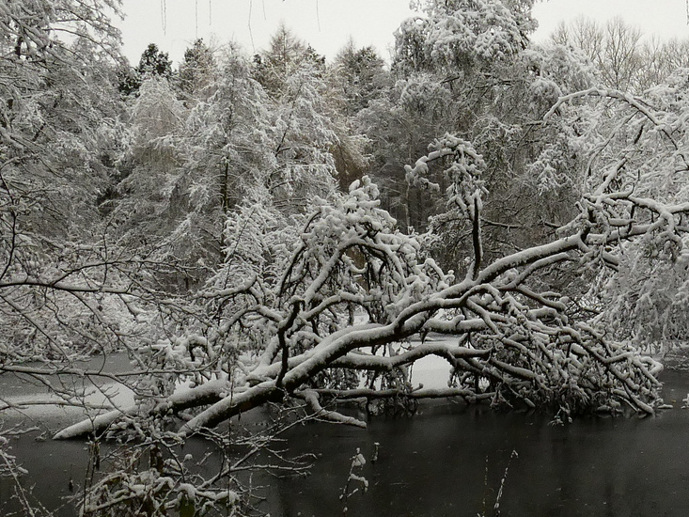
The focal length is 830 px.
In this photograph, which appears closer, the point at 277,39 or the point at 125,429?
the point at 125,429

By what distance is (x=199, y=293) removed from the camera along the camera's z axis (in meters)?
7.34

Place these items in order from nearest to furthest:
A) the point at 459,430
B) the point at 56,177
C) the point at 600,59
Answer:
the point at 56,177
the point at 459,430
the point at 600,59

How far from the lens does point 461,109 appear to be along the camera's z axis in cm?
2095

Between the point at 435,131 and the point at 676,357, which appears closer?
the point at 676,357

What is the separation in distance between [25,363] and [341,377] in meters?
4.88

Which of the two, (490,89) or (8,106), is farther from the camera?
(490,89)

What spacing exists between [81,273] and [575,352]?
543cm

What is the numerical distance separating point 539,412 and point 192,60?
22560mm

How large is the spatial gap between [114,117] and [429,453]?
13859 mm

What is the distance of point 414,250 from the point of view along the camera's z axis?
9466 millimetres

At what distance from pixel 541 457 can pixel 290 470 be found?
233cm

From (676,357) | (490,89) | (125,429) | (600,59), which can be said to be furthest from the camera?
(600,59)

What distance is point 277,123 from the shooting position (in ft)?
69.5

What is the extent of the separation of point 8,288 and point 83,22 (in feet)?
6.40

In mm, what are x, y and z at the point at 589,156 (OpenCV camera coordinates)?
(4270, -1782, 13833)

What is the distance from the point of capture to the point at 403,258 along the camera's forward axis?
378 inches

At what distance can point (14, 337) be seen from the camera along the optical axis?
5.53 m

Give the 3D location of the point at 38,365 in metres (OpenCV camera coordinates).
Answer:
(-1.85, 0.67, 5.70)

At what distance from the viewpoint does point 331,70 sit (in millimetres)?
32414

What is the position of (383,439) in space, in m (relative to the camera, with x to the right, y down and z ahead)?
(0.46, 1.91, 8.80)

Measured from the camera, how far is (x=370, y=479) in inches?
282

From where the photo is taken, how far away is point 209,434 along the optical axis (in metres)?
7.58
